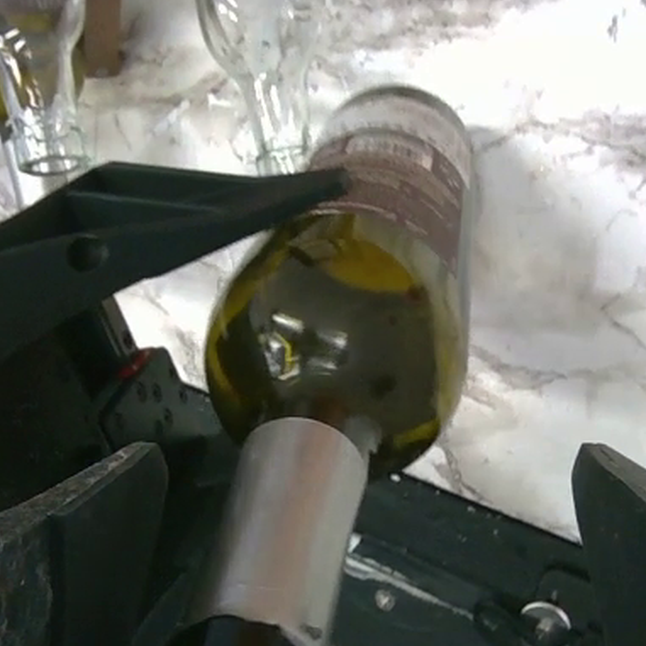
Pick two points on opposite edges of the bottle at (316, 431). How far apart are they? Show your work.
True span: about 5.4 cm
Endpoints: (220, 415), (425, 450)
Span in the image = sqrt((425 - 220)^2 + (450 - 415)^2) = 208 px
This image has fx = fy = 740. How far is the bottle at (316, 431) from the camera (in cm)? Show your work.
Depth = focal length * true span / span in the image = 740 * 5.4 / 208 = 19.2 cm
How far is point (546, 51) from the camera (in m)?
0.355
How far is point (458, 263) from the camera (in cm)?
22.4
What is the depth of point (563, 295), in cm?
36.9
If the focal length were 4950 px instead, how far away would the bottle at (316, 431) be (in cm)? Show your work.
Depth = focal length * true span / span in the image = 4950 * 5.4 / 208 = 128.5 cm
